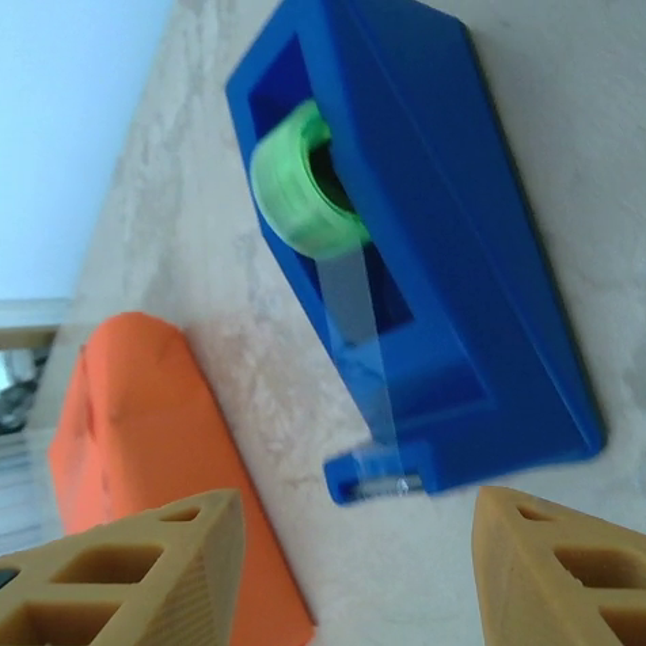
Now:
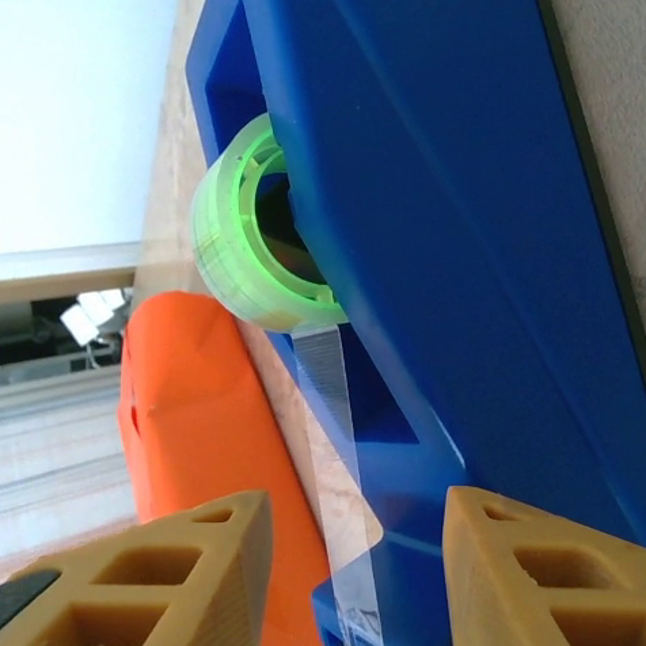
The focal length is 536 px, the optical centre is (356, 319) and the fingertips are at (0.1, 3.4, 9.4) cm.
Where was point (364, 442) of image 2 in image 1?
[386, 336]
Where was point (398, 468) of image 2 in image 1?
[411, 348]
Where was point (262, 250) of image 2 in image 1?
[315, 185]
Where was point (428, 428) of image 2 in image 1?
[429, 309]
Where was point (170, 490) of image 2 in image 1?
[131, 494]
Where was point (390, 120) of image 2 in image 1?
[396, 110]
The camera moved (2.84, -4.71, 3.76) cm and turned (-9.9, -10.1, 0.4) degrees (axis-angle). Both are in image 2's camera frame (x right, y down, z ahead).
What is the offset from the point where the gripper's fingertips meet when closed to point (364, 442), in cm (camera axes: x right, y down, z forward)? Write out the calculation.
Match in image 1: (386, 336)
Lens distortion: small
Corrected for the turn = (386, 336) rotated by (9.9, 10.1, -0.4) degrees = (484, 241)
Shift in y = 241 - 442 = -201 px
Pixels from centre = 241 - 319 = -78 px
Depth = (focal length * move down - pixels from centre * move ahead) / shift = (536 * (-4.71) - (-78) * 3.76) / (-201) = (-2524.56 - (-293.28)) / (-201) = -2231.28 / (-201) = 11.1 cm
Right of the camera = (x - centre x) * depth / focal length = (364 - 356) * 11.1 / 536 = 0.2 cm
Down from the camera = (y - centre y) * depth / focal length = (442 - 319) * 11.1 / 536 = 2.5 cm
From the fingertips = (right, down, depth) - fingertips = (0.2, 2.5, 11.1) - (0.1, 3.4, 9.4) = (0.1, -0.9, 1.7) cm
Between the fingers? no
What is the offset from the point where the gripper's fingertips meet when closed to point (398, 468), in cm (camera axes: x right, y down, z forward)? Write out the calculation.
Match in image 1: (411, 348)
Lens distortion: small
Corrected for the turn = (411, 348) rotated by (9.9, 10.1, -0.4) degrees = (510, 253)
Shift in y = 253 - 468 = -215 px
Pixels from centre = 253 - 319 = -66 px
Depth = (focal length * move down - pixels from centre * move ahead) / shift = (536 * (-4.71) - (-66) * 3.76) / (-215) = (-2524.56 - (-248.16)) / (-215) = -2276.4 / (-215) = 10.6 cm
Right of the camera = (x - centre x) * depth / focal length = (398 - 356) * 10.6 / 536 = 0.8 cm
Down from the camera = (y - centre y) * depth / focal length = (468 - 319) * 10.6 / 536 = 2.9 cm
From the fingertips = (right, down, depth) - fingertips = (0.8, 2.9, 10.6) - (0.1, 3.4, 9.4) = (0.7, -0.5, 1.2) cm
Between the fingers? maybe
